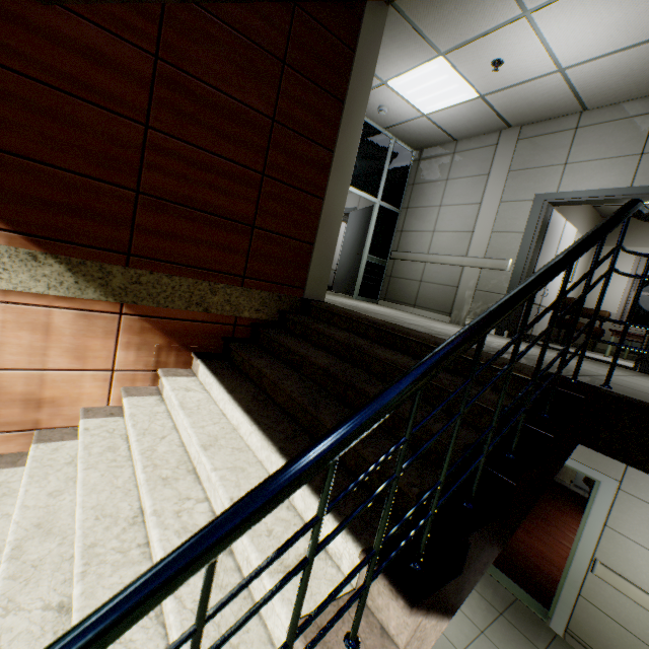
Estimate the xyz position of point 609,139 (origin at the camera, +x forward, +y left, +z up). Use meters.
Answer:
(4.25, -3.74, 2.43)

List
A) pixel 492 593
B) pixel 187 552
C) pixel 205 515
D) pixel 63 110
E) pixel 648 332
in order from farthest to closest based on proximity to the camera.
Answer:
pixel 492 593 → pixel 648 332 → pixel 63 110 → pixel 205 515 → pixel 187 552

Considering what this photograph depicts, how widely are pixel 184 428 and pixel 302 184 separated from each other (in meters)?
2.58

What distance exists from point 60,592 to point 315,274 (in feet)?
10.1

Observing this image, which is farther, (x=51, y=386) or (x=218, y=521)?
(x=51, y=386)

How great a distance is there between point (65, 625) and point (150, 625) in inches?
16.6

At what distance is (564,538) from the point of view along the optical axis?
20.2ft

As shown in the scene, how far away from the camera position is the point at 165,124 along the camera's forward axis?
2.59 m

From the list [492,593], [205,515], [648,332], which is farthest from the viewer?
[492,593]

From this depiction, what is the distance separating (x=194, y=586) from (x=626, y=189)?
19.0ft

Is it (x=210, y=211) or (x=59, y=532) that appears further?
(x=210, y=211)

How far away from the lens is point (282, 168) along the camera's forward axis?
3.23 m

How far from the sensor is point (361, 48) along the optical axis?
11.1 feet

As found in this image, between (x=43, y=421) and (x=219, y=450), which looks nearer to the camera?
(x=219, y=450)

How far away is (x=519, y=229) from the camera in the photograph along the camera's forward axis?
504 cm

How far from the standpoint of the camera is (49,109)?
220cm

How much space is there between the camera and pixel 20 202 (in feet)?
7.30

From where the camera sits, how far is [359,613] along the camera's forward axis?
103 centimetres

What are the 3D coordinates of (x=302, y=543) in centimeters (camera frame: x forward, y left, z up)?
(140, 9, -94)

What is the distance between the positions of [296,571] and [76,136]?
9.81 ft

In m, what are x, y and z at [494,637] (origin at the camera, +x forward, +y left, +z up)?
(3.94, -2.06, -3.80)

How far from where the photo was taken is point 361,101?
3533mm

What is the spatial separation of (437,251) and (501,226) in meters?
1.17
